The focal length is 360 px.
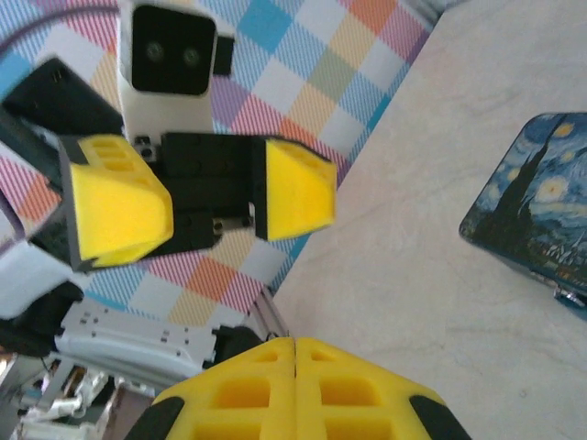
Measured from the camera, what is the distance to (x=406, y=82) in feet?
2.394

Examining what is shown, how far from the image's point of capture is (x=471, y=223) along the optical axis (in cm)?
32.0

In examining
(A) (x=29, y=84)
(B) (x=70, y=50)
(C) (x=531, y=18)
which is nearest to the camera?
(A) (x=29, y=84)

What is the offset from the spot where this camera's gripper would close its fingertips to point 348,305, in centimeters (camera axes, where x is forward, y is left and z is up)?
(44.8, -8.8, -9.2)

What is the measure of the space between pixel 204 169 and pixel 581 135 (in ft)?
0.918

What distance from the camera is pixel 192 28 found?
0.176 m

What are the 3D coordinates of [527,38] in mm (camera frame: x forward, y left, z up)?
(486, -325, 248)

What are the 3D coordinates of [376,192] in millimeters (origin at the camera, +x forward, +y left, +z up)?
(626, -152, 49)

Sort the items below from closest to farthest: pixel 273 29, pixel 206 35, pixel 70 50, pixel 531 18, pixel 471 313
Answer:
1. pixel 206 35
2. pixel 471 313
3. pixel 531 18
4. pixel 70 50
5. pixel 273 29

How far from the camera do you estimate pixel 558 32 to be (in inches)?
17.53

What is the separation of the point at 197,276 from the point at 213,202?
0.622m

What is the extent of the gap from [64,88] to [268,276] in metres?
0.667

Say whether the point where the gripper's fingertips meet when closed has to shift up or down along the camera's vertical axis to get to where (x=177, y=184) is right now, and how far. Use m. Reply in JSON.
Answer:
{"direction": "up", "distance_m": 0.055}

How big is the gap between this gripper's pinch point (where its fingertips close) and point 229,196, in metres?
0.140

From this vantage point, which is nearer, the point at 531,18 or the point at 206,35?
the point at 206,35

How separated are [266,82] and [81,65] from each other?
0.347 m

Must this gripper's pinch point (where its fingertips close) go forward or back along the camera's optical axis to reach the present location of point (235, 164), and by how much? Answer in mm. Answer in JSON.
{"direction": "forward", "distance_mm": 121}

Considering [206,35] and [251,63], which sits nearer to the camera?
[206,35]

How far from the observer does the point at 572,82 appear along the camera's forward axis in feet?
1.285

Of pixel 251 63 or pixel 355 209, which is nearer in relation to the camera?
pixel 355 209

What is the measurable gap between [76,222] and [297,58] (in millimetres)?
725

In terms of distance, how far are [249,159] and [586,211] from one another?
229 millimetres

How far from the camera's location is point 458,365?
34.8 centimetres

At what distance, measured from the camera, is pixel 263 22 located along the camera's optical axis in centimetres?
72.3

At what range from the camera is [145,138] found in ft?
0.643

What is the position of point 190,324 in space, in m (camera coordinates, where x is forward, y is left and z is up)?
(0.818, 0.225, -0.234)

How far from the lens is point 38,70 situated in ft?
0.698
